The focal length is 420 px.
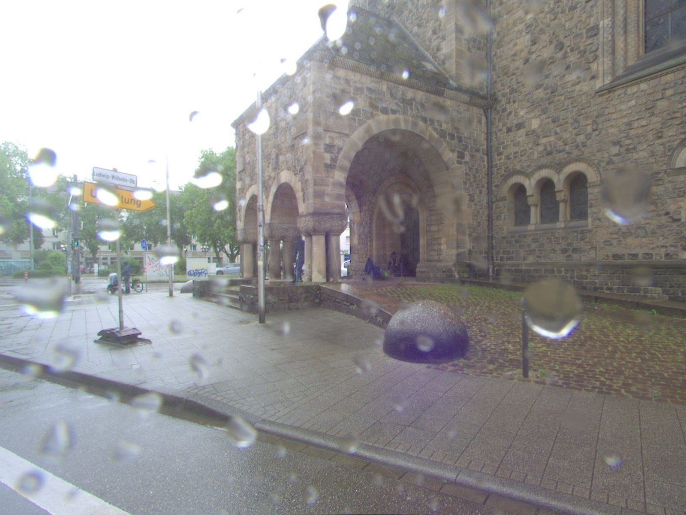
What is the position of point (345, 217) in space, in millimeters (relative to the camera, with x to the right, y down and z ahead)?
(90, -1077, 11917)

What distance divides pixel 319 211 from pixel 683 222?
9181 millimetres

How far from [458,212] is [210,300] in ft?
29.1

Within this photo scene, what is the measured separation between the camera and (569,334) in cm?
674

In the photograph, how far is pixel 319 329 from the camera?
26.7ft

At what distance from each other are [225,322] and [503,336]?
5933 mm

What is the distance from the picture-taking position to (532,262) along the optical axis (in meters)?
13.6

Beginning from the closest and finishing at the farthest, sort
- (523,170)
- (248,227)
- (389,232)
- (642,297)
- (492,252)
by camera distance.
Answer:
(642,297)
(523,170)
(492,252)
(248,227)
(389,232)

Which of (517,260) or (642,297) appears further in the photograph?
(517,260)

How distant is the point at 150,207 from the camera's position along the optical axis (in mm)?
8155

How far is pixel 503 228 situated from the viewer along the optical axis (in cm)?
1455

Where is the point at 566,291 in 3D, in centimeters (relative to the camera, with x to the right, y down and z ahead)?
(677, 99, 1238)

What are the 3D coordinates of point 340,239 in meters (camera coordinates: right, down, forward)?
(-0.05, -0.50, 12.08)

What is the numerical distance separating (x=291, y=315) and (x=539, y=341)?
5628 millimetres

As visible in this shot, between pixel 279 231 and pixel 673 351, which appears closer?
pixel 673 351

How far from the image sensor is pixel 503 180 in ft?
47.7

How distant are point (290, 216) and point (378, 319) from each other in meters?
7.34

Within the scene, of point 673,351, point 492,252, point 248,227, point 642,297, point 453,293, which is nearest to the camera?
point 673,351

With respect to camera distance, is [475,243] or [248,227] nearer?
[475,243]

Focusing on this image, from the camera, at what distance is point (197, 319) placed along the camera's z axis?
33.1ft

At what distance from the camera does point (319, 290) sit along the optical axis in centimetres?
1139

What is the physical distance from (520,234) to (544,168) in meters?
2.19

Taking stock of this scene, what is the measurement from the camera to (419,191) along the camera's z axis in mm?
15904
